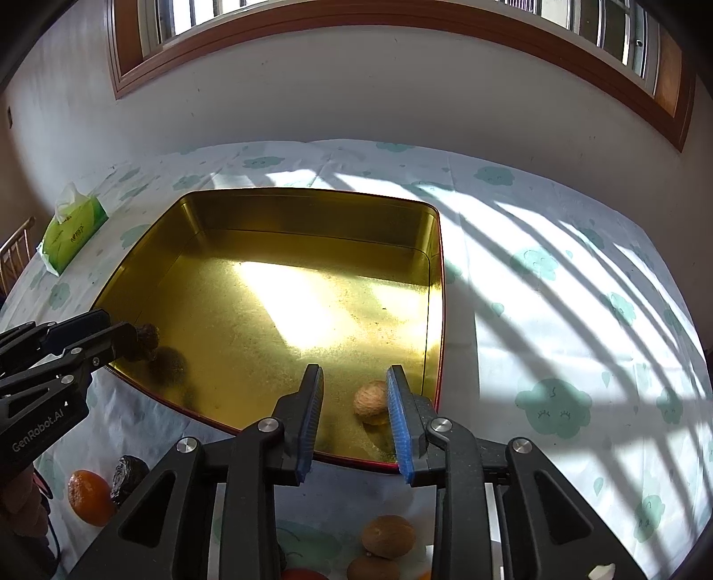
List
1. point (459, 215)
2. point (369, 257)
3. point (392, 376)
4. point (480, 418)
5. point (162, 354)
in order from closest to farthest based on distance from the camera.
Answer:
point (392, 376)
point (480, 418)
point (162, 354)
point (369, 257)
point (459, 215)

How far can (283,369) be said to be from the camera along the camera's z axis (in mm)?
165

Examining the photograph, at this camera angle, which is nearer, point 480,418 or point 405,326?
point 480,418

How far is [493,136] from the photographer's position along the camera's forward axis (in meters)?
0.414

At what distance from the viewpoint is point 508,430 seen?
136 mm

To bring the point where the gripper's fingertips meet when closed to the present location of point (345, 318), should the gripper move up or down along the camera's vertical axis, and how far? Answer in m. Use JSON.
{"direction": "up", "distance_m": 0.026}

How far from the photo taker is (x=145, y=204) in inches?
12.40

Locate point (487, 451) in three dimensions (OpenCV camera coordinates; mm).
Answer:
(39, 44, 66)

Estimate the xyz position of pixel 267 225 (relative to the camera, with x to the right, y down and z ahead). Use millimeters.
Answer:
(-80, -70, 235)

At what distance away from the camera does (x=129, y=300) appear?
174mm

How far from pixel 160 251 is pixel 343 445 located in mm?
225

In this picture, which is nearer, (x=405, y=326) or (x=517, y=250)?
(x=405, y=326)

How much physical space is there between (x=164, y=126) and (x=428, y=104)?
69.5 centimetres

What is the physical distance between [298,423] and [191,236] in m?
0.249

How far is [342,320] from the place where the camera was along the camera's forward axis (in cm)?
18.8

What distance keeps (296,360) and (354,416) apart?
0.170 ft

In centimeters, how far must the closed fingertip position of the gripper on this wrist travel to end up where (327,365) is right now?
4.2

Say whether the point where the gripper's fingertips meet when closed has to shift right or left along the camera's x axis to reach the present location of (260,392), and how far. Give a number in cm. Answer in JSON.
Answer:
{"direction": "left", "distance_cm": 5.9}

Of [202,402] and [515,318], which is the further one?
[515,318]

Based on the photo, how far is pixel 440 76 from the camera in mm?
355

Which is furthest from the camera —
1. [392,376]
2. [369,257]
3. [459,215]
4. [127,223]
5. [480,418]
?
[127,223]

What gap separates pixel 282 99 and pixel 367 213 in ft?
1.516

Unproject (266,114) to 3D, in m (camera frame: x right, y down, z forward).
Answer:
(-0.194, -0.413, 0.479)

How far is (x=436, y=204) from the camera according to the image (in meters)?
0.281

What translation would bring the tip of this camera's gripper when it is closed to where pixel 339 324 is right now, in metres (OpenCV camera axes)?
(-0.011, -0.022, 0.056)

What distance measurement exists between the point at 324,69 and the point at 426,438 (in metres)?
0.587

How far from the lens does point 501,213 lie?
0.276m
